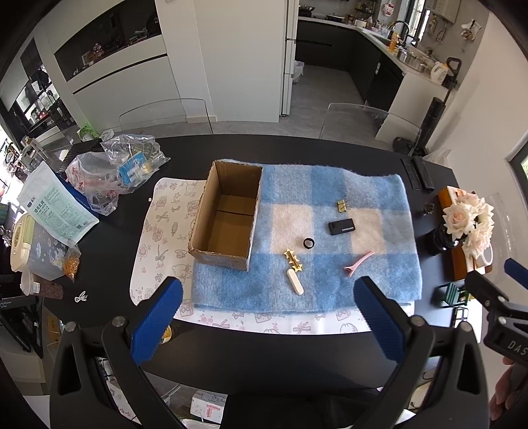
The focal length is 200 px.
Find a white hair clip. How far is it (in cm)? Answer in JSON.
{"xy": [295, 281], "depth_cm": 40.5}
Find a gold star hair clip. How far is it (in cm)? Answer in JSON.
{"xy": [293, 259], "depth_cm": 43.0}
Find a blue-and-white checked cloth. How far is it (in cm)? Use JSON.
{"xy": [363, 264], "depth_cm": 42.7}
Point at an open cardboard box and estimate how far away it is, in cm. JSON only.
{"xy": [228, 214], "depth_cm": 47.4}
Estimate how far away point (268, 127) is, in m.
1.631
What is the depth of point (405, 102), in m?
1.163
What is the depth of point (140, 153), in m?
0.573
